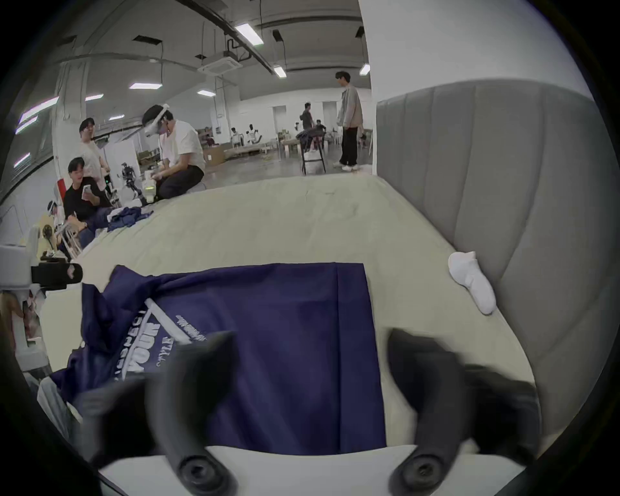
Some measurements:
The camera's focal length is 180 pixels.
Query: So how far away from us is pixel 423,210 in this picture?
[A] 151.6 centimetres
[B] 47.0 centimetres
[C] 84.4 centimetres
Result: B
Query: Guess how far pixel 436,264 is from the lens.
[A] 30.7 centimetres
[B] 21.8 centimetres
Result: A
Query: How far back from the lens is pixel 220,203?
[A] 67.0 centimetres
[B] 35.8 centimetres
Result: A
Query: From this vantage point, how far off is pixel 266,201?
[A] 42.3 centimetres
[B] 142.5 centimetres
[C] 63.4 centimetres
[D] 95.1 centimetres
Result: C
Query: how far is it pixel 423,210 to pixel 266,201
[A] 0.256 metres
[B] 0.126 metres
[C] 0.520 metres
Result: C
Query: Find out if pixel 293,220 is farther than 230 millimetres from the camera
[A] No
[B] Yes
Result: B
